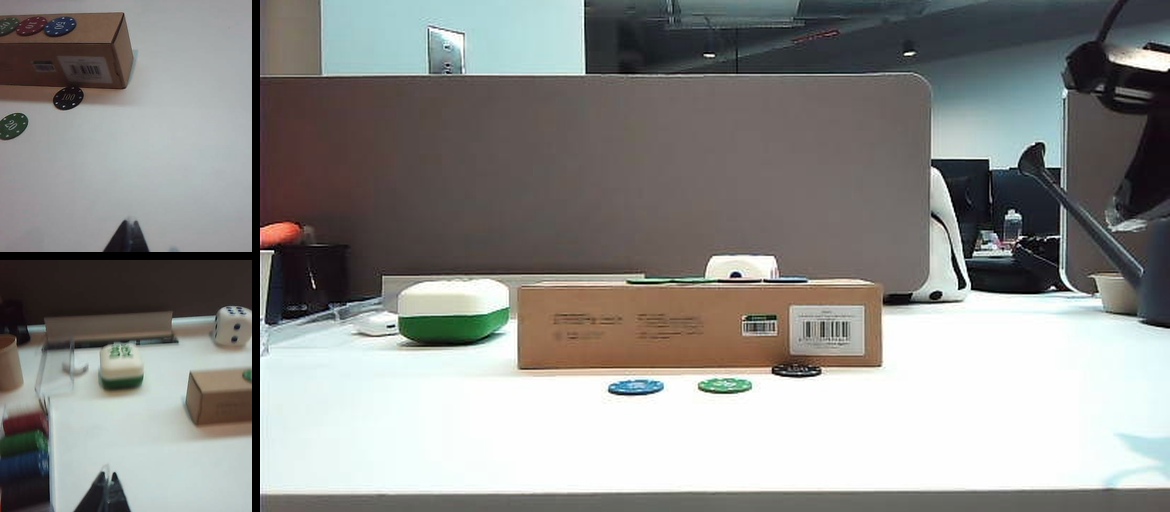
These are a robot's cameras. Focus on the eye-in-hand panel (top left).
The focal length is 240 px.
The rectangular box seen at (49, 66) - right of the hand or not? (yes/no)
No
Looking down the gripper's axis, how far ahead of the tips is the rectangular box seen at (49, 66)?
23.2 cm
